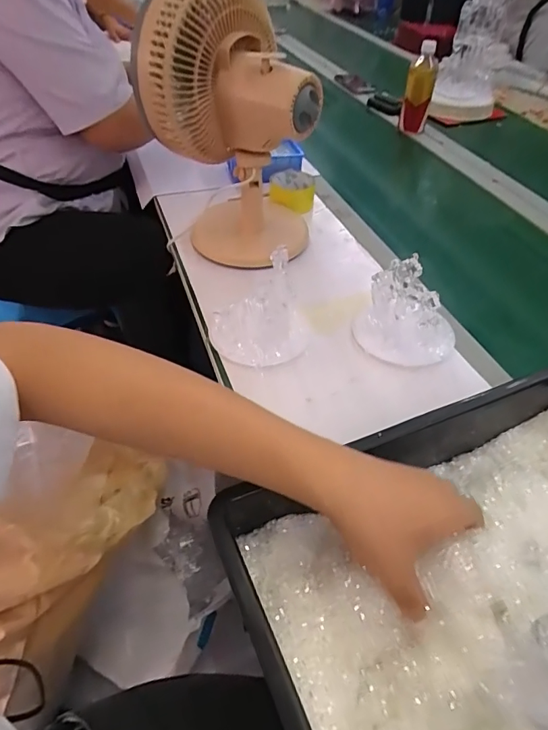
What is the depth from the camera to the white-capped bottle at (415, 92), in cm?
107.9
